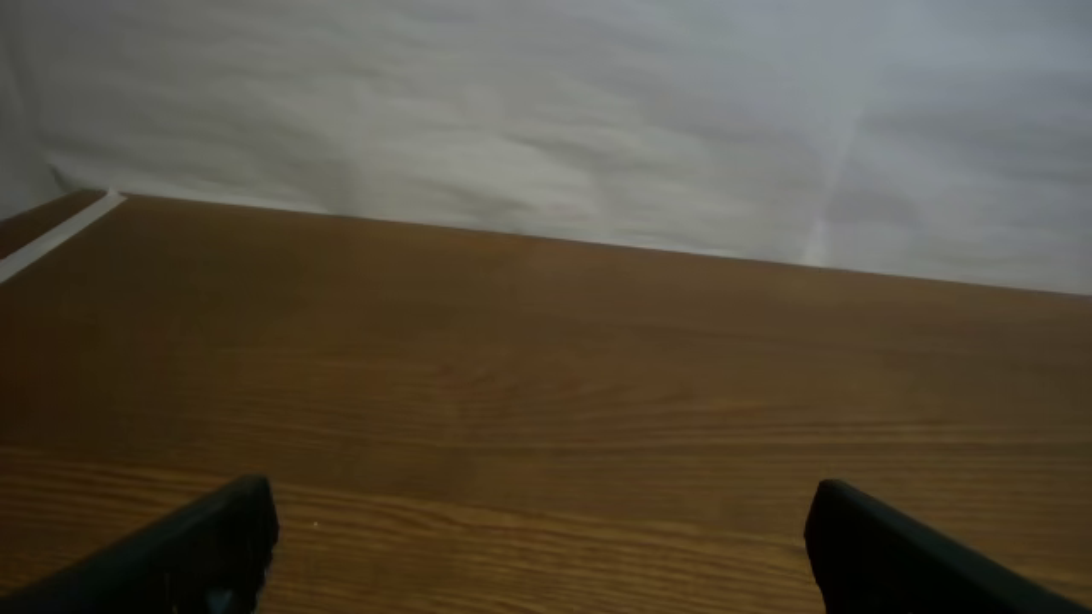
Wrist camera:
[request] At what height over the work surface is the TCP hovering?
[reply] ~0.172 m
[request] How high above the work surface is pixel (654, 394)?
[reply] ~0.000 m
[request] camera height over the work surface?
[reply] ~0.252 m
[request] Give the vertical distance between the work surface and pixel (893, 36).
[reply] ~0.236 m
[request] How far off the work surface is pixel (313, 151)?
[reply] ~0.073 m
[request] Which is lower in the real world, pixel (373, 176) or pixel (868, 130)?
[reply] pixel (373, 176)
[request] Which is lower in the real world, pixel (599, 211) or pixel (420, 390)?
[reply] pixel (420, 390)
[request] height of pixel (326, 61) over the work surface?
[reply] ~0.167 m
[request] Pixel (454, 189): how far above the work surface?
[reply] ~0.044 m
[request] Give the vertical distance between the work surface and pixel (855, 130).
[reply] ~0.150 m
